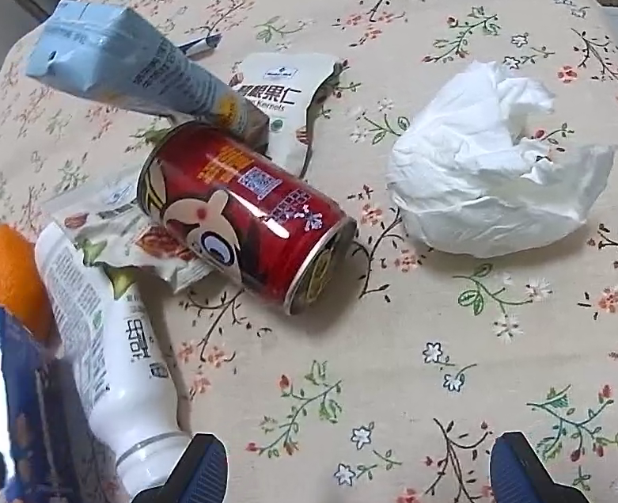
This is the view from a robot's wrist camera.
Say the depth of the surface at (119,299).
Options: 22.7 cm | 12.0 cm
22.7 cm

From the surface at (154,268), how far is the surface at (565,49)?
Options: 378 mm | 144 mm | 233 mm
233 mm

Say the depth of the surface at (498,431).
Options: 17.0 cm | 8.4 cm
17.0 cm

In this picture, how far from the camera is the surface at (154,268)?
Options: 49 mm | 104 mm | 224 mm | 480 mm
224 mm

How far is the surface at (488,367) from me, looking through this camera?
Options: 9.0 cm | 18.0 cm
18.0 cm

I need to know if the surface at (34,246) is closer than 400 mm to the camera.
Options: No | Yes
Yes

